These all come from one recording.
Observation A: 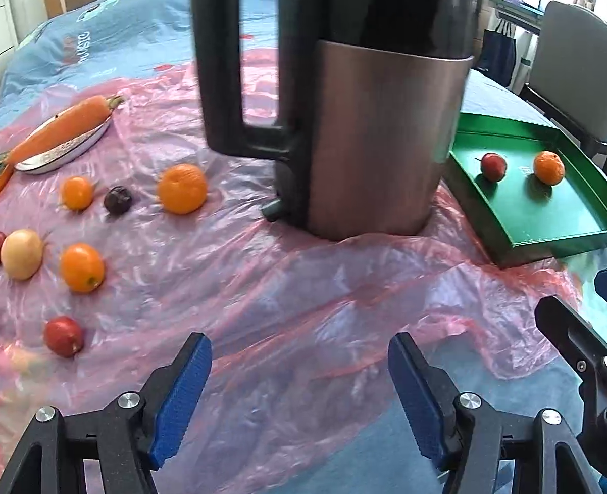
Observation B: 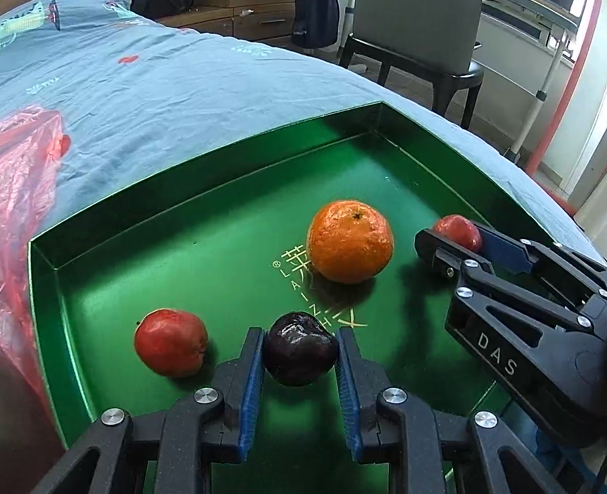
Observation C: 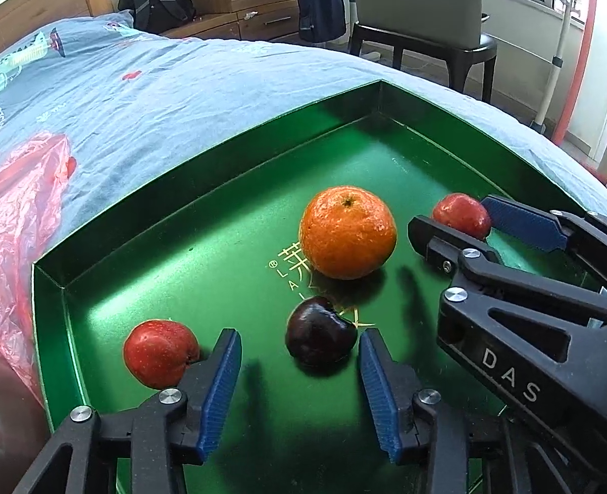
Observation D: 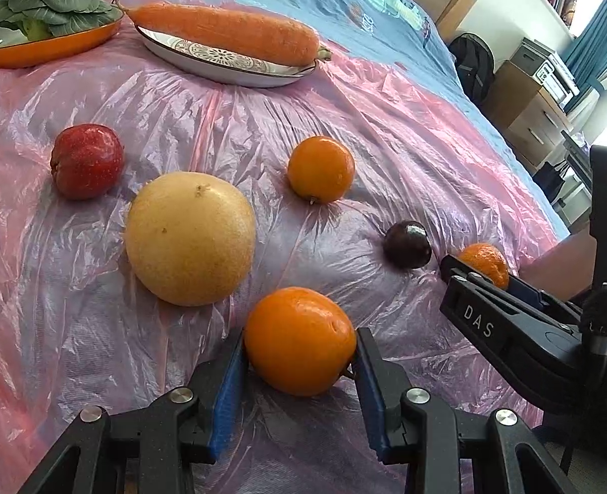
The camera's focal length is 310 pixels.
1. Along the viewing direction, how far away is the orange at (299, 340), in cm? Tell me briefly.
Looks like 9.6 cm.
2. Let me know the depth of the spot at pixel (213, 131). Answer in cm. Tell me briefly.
16.8 cm.
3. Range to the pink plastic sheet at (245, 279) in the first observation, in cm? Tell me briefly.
Roughly 21.3 cm.
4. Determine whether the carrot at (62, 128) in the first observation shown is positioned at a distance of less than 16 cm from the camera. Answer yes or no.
no
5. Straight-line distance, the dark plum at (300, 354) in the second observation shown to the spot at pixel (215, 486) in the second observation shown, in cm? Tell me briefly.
roughly 8.0 cm
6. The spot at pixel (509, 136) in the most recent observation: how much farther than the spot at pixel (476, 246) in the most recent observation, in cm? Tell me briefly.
124.7 cm farther.
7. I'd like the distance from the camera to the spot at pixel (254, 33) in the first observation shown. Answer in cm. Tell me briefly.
Around 67.8 cm.
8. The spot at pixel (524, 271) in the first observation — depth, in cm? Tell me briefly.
Somewhere near 21.9 cm.
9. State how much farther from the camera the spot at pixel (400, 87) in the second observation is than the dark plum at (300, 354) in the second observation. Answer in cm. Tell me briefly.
The spot at pixel (400, 87) in the second observation sits 147.7 cm further back.
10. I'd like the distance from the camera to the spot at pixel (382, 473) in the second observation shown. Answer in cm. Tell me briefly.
I'd say 11.4 cm.
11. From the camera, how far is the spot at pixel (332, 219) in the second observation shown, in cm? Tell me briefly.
Somewhere near 15.3 cm.
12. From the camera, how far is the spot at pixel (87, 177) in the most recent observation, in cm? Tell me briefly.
It's roughly 10.2 cm from the lens.
